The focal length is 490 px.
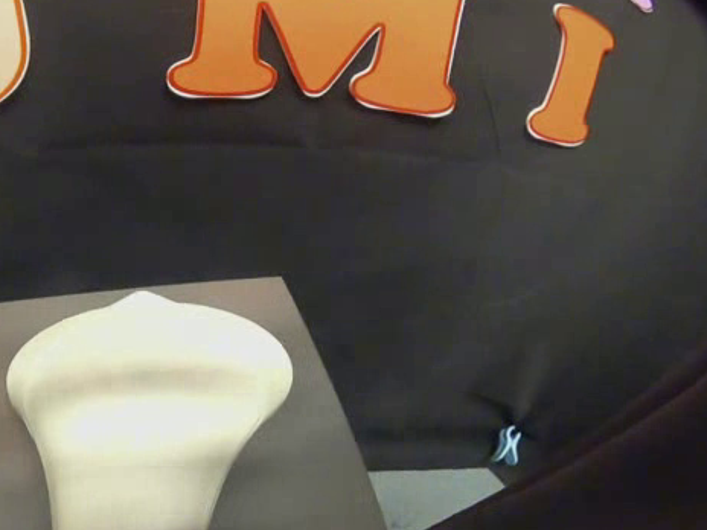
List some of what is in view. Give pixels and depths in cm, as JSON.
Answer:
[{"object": "garment steamer", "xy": [134, 494], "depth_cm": 11.9}]

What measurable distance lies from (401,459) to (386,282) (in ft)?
2.04

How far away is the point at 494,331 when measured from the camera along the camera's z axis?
980mm

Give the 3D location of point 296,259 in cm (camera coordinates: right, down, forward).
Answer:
(-8.7, -0.8, 74.7)

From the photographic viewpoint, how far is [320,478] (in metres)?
0.18

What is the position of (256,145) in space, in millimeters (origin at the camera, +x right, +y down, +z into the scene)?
(-111, -177, 614)

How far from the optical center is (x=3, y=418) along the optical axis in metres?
0.14

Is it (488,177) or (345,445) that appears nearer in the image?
(345,445)

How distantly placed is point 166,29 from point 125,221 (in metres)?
0.32

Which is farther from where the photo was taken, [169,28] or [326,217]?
[326,217]

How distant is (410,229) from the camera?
2.496ft

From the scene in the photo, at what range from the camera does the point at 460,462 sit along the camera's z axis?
4.138 ft

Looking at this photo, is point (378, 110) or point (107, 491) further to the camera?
point (378, 110)

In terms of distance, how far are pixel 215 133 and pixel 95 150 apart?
158 mm

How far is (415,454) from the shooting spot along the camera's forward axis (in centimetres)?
117.6

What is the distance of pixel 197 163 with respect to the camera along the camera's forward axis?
0.61 metres

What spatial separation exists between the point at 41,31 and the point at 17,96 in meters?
0.11

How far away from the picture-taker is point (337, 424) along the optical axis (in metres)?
0.21
